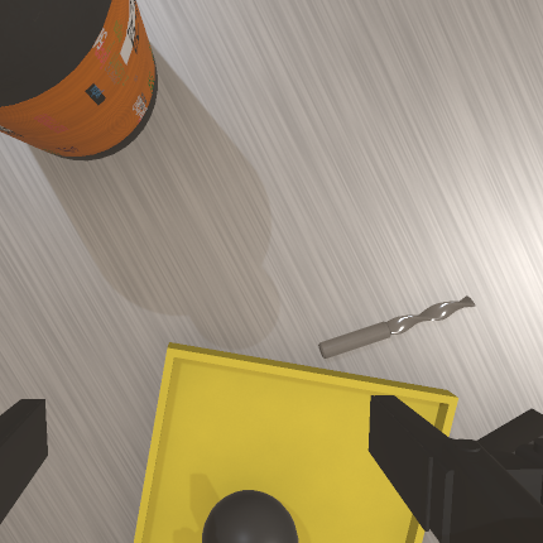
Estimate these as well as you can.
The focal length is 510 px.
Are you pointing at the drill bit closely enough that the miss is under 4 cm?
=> no
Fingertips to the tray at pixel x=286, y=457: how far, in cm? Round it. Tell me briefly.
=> Approximately 13 cm.
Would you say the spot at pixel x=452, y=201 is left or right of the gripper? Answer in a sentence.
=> I'm going with right.
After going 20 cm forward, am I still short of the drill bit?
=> no
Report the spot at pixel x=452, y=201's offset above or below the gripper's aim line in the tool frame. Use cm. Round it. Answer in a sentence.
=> It's 6 cm up.
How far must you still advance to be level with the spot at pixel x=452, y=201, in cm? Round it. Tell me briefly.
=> 11 cm forward.
